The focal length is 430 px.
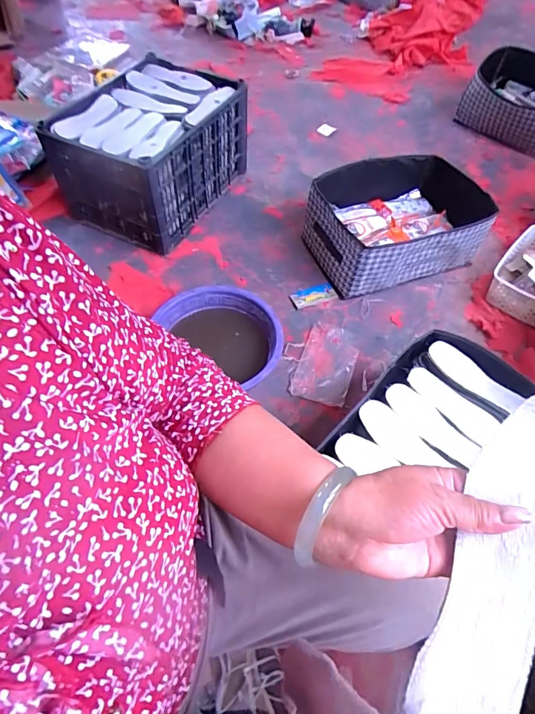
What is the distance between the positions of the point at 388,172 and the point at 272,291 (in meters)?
0.479

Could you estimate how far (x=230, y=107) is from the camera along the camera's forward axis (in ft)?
4.172

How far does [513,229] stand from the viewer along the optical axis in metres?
1.349

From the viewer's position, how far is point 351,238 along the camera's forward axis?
3.370 ft

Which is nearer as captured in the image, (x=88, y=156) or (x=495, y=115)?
(x=88, y=156)

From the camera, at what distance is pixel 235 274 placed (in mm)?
1209

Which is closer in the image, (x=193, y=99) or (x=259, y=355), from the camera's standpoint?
(x=259, y=355)

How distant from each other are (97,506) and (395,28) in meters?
2.502

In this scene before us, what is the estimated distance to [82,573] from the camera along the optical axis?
0.232 meters

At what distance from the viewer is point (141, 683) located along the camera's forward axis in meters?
0.258

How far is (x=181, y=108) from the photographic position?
1250 millimetres

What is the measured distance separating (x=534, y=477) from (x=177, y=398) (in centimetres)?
26.9

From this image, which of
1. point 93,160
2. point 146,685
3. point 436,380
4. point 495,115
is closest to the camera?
point 146,685

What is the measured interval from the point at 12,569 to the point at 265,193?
139.5 centimetres

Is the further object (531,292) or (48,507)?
(531,292)

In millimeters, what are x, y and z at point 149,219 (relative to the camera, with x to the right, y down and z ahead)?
(-323, -375, 1171)

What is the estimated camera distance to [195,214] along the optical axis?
4.406ft

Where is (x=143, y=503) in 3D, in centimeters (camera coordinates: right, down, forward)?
(-7.7, 9.1, 26.7)

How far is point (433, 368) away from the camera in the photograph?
86.8 centimetres

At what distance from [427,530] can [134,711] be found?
20.6cm

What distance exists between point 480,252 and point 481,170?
1.435 feet

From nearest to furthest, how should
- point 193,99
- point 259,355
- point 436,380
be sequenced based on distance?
1. point 436,380
2. point 259,355
3. point 193,99

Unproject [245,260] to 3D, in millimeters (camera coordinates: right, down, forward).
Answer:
(-63, -279, 1237)
